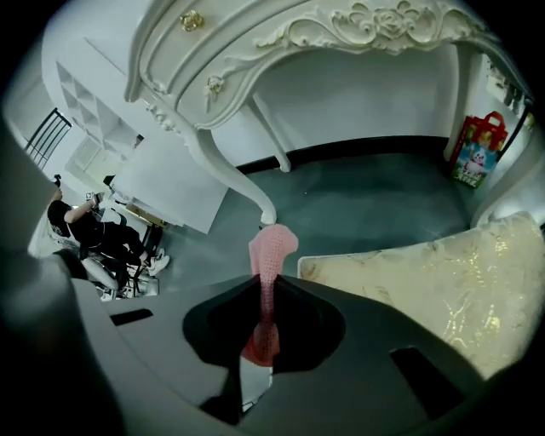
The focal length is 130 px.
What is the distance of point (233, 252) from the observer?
0.739 metres

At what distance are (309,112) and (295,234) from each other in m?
0.583

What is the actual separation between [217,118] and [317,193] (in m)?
0.557

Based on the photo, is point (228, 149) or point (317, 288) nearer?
point (317, 288)

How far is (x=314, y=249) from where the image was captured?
1.715 feet

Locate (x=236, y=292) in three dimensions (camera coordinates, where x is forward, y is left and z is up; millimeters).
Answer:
(72, 22, -51)

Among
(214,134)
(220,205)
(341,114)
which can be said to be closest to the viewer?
(341,114)

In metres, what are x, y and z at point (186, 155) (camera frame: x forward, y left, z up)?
(0.796, 0.611, 0.419)

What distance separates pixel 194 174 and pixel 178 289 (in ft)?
3.178

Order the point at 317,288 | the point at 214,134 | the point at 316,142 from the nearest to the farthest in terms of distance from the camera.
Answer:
the point at 317,288
the point at 316,142
the point at 214,134

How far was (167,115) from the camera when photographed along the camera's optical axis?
216 millimetres

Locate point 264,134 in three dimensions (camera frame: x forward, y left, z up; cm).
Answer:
(57.3, 3.0, 38.6)

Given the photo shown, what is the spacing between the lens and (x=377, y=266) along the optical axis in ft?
0.250

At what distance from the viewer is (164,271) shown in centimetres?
111.4

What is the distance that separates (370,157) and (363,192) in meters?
0.233

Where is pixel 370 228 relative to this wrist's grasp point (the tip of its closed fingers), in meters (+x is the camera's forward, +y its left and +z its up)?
(0.328, -0.407, -0.011)

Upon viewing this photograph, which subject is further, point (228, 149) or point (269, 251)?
point (228, 149)

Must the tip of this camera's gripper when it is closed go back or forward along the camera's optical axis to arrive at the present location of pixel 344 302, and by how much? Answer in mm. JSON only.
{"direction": "back", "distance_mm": 50}

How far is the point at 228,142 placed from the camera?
800 mm

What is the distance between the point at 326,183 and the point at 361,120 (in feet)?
1.152

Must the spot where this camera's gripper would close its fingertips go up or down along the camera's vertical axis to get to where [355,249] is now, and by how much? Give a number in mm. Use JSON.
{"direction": "down", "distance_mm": 92}

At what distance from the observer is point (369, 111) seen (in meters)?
0.383

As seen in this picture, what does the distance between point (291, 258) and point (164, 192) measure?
865mm

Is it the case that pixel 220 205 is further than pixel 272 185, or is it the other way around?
pixel 220 205

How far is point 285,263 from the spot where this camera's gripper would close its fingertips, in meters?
0.493

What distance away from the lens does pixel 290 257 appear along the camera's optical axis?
560mm

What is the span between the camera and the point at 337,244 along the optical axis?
0.481 metres
